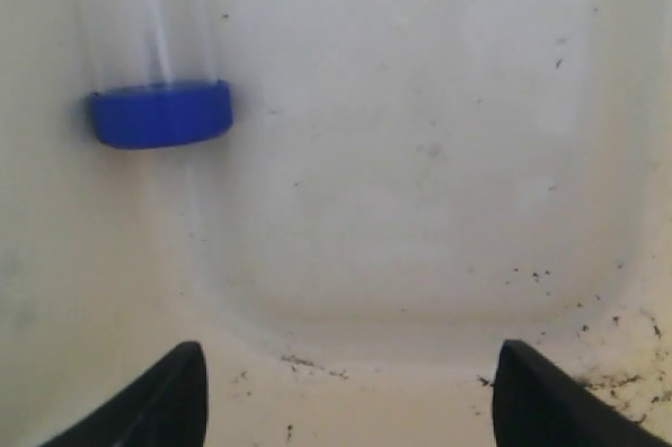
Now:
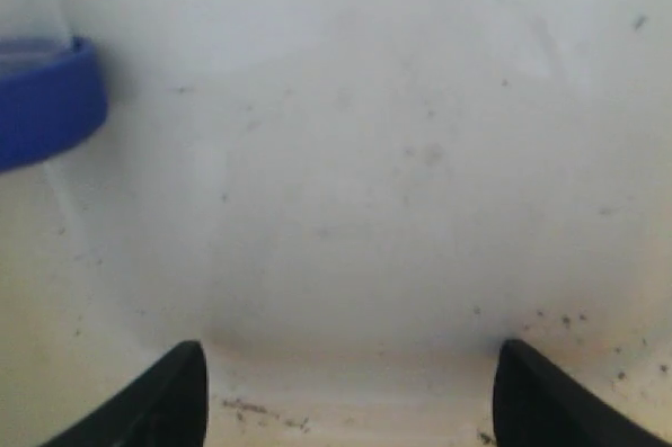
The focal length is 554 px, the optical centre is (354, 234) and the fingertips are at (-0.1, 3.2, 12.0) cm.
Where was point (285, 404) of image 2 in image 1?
[329, 358]
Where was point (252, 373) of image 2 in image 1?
[303, 332]
